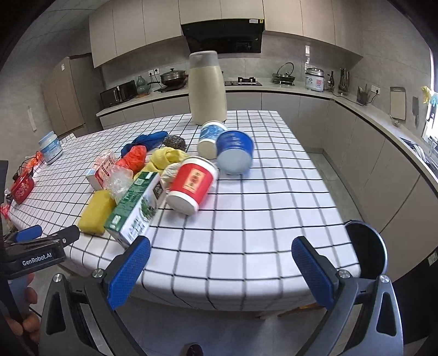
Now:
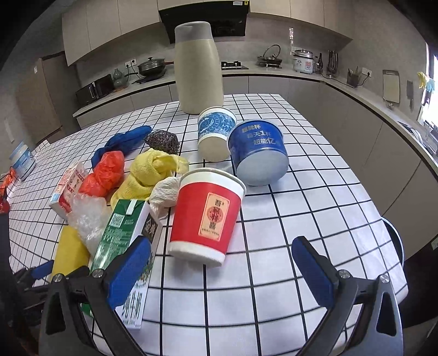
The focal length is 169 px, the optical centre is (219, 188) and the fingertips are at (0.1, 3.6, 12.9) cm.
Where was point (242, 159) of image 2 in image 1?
[219, 153]
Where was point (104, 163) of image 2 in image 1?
[133, 152]
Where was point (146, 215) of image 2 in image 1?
[157, 181]
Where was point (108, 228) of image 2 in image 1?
[133, 185]
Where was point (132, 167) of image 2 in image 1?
[151, 157]
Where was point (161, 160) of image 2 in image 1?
[171, 153]
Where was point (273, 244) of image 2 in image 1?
[233, 208]
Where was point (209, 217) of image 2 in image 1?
[191, 180]
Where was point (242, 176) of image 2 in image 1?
[219, 165]
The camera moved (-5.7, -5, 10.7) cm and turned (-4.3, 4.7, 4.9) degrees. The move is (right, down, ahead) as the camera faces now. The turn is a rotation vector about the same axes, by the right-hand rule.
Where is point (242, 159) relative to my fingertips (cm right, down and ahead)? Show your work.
Same point in image 1: (219, 153)
Lens distortion: small
Corrected for the turn = (219, 153) rotated by (4.3, -4.7, -4.9) degrees = (201, 140)
Disparity in x = 201 - 242 = -41 px
Pixels from centre = 201 - 219 = -18 px
Depth = (focal length · move right - pixels from centre · move ahead) / disparity = (169 · (-5.7) - (-18) · 10.7) / (-41) = (-963.3 - (-192.6)) / (-41) = -770.7 / (-41) = 18.8 cm
Right of the camera ≈ 2.7 cm
Down from the camera ≈ -3.4 cm
From the fingertips = (right, down, depth) - fingertips = (2.7, -3.4, 18.8) - (0.1, 3.6, 12.9) = (2.6, -7.0, 5.9) cm
Is that point where the fingertips would close? no
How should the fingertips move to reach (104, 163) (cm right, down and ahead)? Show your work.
Same point in image 1: (133, 152)
Lens distortion: large, but it mostly cancels out here
Corrected for the turn = (133, 152) rotated by (4.3, -4.7, -4.9) degrees = (109, 145)
Disparity in y = 145 - 163 = -18 px
Pixels from centre = 145 - 188 = -43 px
Depth = (focal length · move down - pixels from centre · move ahead) / disparity = (169 · (-5) - (-43) · 10.7) / (-18) = (-845 - (-460.1)) / (-18) = -384.9 / (-18) = 21.4 cm
Right of the camera ≈ -17.7 cm
Down from the camera ≈ -3.9 cm
From the fingertips = (right, down, depth) - fingertips = (-17.7, -3.9, 21.4) - (0.1, 3.6, 12.9) = (-17.8, -7.5, 8.5) cm
Is that point where the fingertips would close? no
